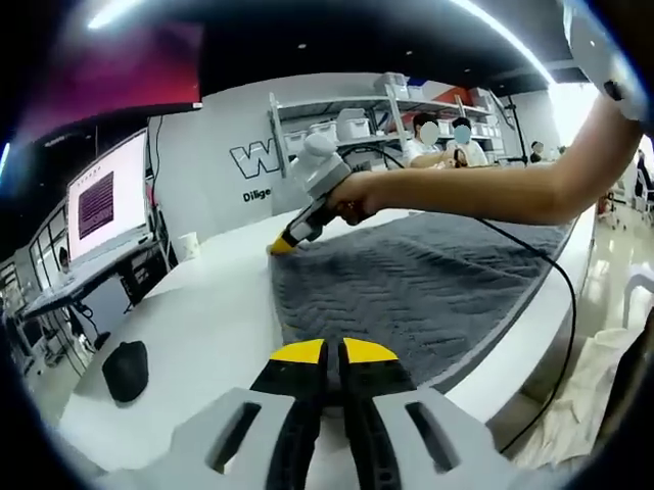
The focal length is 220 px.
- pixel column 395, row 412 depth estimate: 4.6 cm
